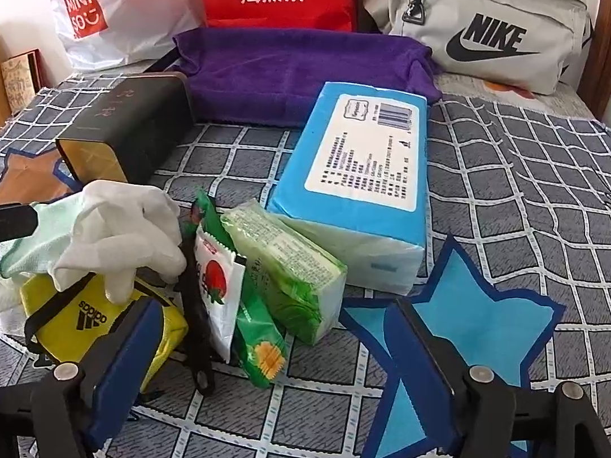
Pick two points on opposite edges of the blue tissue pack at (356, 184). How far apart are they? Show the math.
Real span: about 8.5 cm
Opposite edges: (284, 171), (426, 197)
Apparent span = sqrt((426 - 284)^2 + (197 - 171)^2) = 144 px
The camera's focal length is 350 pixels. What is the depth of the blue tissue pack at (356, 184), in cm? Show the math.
Distance from the camera = focal length * real span / apparent span = 350 * 8.5 / 144 = 20.7 cm
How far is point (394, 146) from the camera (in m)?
0.215
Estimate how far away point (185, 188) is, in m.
0.285
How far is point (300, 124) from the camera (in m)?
0.322
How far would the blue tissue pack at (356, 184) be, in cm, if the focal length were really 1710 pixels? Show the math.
Distance from the camera = focal length * real span / apparent span = 1710 * 8.5 / 144 = 100.9 cm
